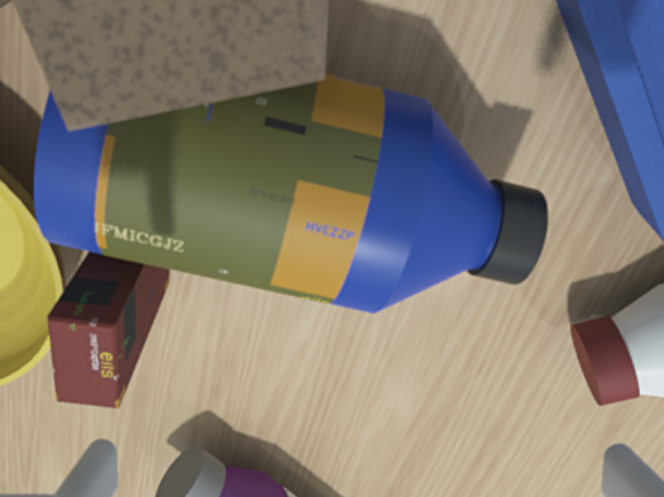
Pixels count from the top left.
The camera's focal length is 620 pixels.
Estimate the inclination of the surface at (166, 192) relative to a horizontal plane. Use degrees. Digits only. 7
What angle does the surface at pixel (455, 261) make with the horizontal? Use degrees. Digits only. 37
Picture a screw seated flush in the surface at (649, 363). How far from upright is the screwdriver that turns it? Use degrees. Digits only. 35
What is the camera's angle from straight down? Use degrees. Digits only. 32
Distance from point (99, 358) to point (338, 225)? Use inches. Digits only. 3.1
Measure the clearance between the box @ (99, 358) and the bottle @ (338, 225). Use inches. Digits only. 0.2
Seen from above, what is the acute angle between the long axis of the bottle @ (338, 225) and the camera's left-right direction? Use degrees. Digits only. 15
